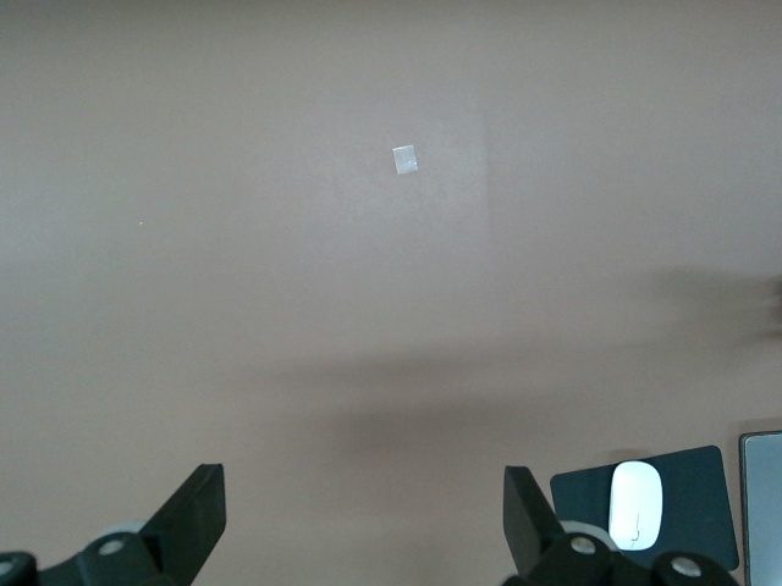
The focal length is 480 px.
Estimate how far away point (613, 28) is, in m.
0.510
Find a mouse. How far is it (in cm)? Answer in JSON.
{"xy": [637, 485], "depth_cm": 54.6}
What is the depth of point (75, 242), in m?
0.569
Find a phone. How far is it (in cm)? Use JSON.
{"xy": [759, 448], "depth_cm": 55.0}
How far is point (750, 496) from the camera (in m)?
0.556
